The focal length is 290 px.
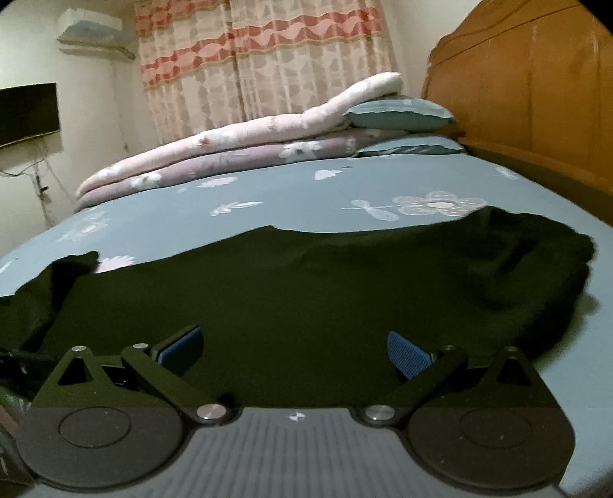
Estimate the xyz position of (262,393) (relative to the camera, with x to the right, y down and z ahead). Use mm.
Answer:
(-22, 81, 163)

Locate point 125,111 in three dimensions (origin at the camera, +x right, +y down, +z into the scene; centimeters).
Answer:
(-181.2, -159.1, 226.0)

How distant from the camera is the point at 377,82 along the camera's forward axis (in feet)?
2.892

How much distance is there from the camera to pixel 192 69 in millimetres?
2149

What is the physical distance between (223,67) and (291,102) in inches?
29.75

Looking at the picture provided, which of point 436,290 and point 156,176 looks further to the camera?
point 156,176

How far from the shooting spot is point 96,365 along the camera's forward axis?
0.214 feet

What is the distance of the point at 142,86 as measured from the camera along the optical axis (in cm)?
226.0

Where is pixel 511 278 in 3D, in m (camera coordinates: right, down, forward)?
(0.161, 0.012, 0.171)

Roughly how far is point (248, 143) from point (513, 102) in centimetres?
98.8

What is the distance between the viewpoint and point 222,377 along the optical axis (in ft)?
0.581

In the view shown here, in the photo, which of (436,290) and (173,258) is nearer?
(436,290)

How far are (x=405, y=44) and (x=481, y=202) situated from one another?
2.330 m

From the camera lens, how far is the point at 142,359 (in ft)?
0.253

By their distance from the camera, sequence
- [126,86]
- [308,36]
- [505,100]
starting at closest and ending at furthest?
[505,100] → [308,36] → [126,86]

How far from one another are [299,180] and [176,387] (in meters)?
0.707

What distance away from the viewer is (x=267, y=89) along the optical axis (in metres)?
2.189

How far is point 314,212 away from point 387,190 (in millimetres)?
174

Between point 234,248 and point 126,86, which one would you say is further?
point 126,86

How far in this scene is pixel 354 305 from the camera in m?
0.218

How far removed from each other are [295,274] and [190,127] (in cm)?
278.8

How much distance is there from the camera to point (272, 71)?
2104mm

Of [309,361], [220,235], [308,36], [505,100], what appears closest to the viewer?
[309,361]
